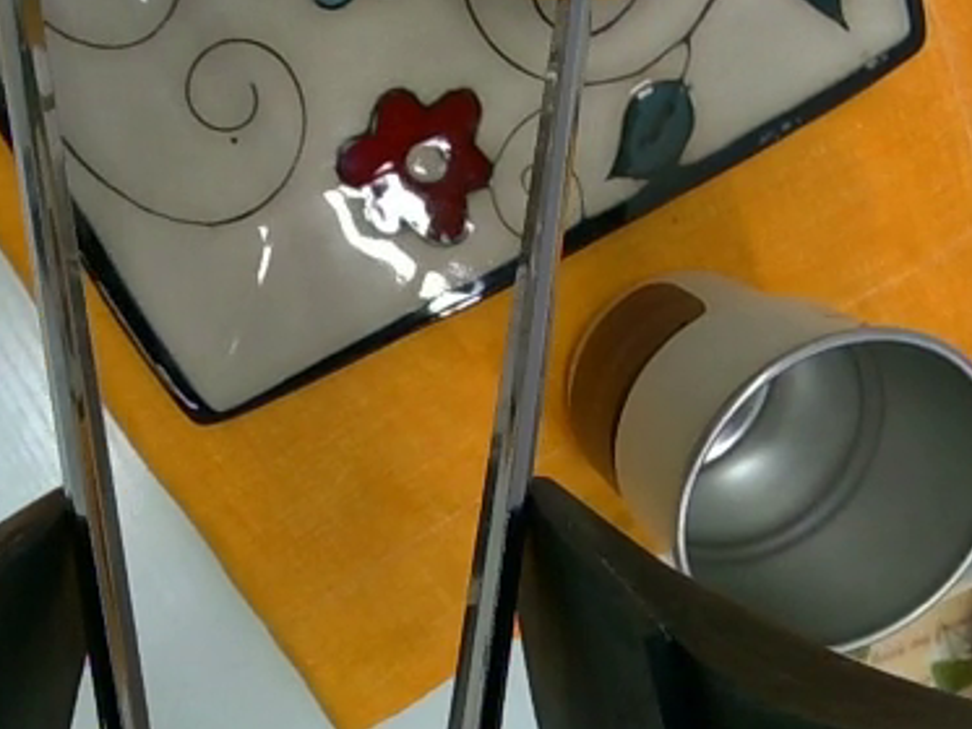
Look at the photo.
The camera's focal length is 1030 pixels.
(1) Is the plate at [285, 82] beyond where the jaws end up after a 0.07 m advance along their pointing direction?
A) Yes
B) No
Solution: A
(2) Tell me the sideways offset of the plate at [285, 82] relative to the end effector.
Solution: 0.007 m to the left
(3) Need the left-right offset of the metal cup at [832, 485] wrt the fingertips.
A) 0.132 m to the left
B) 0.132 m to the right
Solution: B
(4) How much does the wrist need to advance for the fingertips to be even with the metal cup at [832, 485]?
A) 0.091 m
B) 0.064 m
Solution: B
